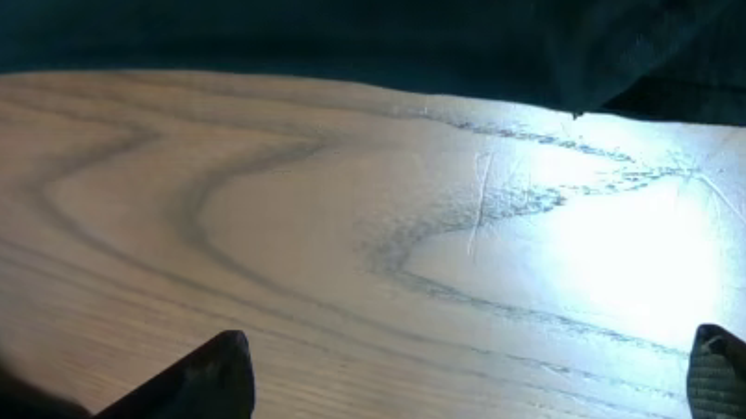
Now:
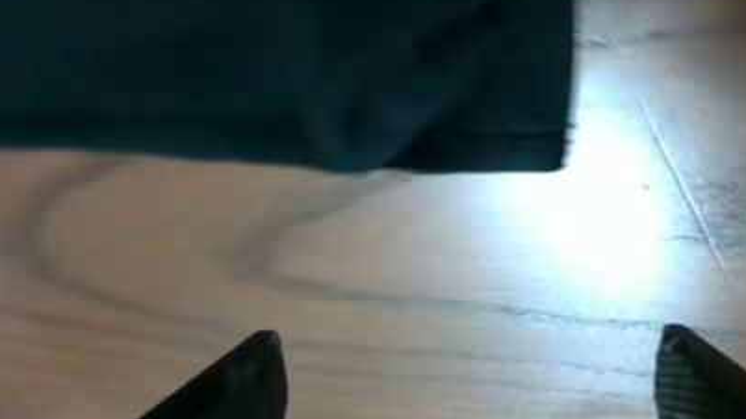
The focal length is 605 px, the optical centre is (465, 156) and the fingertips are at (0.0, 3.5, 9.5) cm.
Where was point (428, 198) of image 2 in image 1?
[563, 228]
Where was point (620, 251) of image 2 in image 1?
[729, 297]
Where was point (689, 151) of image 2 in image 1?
out of view
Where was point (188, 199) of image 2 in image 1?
[345, 198]
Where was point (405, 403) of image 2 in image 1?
[499, 404]
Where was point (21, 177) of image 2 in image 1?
[200, 159]
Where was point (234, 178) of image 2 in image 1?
[393, 187]
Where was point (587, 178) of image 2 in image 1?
[710, 233]
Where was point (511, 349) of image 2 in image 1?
[608, 369]
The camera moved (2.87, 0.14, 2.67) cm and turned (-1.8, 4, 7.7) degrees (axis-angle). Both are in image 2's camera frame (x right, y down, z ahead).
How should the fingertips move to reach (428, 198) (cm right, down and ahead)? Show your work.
Match in image 1: (563, 228)
Lens distortion: small
Corrected for the turn = (563, 228) rotated by (1.8, -4, -7.7) degrees = (527, 197)
Shift in x = 527 - 428 = 99 px
Pixels from centre = 527 - 465 = 62 px
Depth = (focal length * move right - pixels from centre * move ahead) / shift = (605 * 2.87 - 62 * 2.67) / 99 = (1736.35 - 165.54) / 99 = 1570.81 / 99 = 15.9 cm
Right of the camera = (x - centre x) * depth / focal length = (428 - 465) * 15.9 / 605 = -1.0 cm
Down from the camera = (y - centre y) * depth / focal length = (198 - 156) * 15.9 / 605 = 1.1 cm
Offset = (right, down, depth) - fingertips = (-1.0, 1.1, 15.9) - (0.0, 3.5, 9.5) = (-1.0, -2.4, 6.4) cm
Between the fingers? no
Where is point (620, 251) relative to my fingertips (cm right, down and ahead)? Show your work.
Match in image 1: (729, 297)
Lens distortion: small
Corrected for the turn = (729, 297) rotated by (1.8, -4, -7.7) degrees = (693, 241)
Shift in x = 693 - 620 = 73 px
Pixels from centre = 693 - 465 = 228 px
Depth = (focal length * move right - pixels from centre * move ahead) / shift = (605 * 2.87 - 228 * 2.67) / 73 = (1736.35 - 608.76) / 73 = 1127.59 / 73 = 15.4 cm
Right of the camera = (x - centre x) * depth / focal length = (620 - 465) * 15.4 / 605 = 3.9 cm
Down from the camera = (y - centre y) * depth / focal length = (251 - 156) * 15.4 / 605 = 2.4 cm
Offset = (right, down, depth) - fingertips = (3.9, 2.4, 15.4) - (0.0, 3.5, 9.5) = (3.9, -1.1, 5.9) cm
Between the fingers? no
